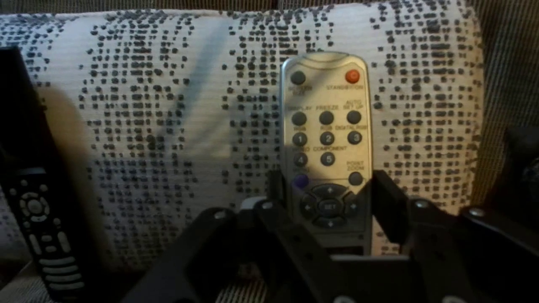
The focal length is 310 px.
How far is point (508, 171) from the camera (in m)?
0.39
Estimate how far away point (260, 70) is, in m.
0.24
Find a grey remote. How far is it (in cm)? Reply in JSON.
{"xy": [326, 105], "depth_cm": 15.5}
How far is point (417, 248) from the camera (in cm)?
9.2
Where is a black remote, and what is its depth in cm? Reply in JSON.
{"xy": [46, 236], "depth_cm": 26.7}
